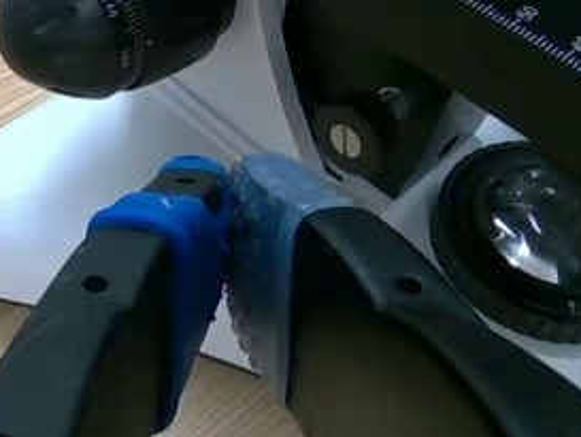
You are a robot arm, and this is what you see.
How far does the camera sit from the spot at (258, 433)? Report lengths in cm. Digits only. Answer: 29.0
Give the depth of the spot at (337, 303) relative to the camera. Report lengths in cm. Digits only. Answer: 10.2
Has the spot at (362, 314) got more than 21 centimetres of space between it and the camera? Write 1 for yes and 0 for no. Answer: 0
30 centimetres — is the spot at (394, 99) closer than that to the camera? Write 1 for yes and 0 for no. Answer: 1
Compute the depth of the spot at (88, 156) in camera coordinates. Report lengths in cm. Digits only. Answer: 27.4
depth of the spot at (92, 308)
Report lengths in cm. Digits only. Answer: 8.8
